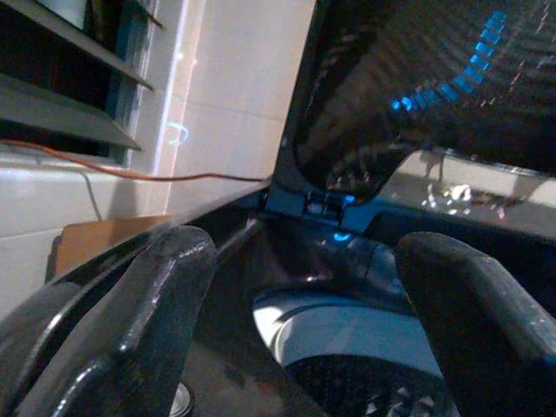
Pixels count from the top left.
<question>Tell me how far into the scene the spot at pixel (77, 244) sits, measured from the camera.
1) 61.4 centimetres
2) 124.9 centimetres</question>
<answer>1</answer>
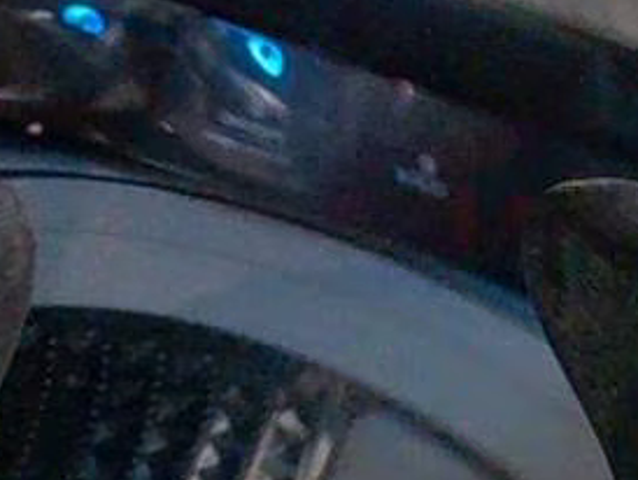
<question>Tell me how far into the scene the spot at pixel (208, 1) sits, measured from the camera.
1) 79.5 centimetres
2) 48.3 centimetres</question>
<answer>2</answer>
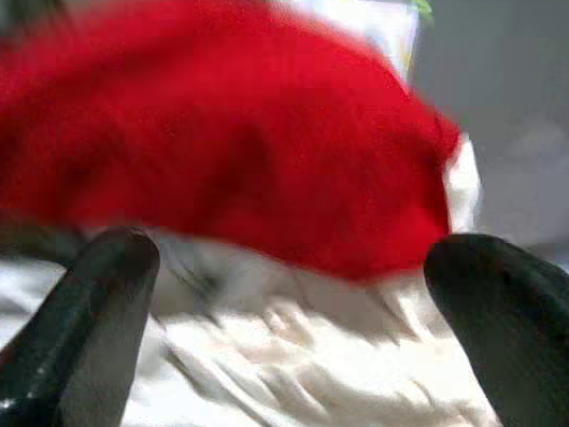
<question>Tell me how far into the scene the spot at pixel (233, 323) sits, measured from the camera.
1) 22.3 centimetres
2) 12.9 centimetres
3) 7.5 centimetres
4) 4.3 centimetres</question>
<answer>1</answer>
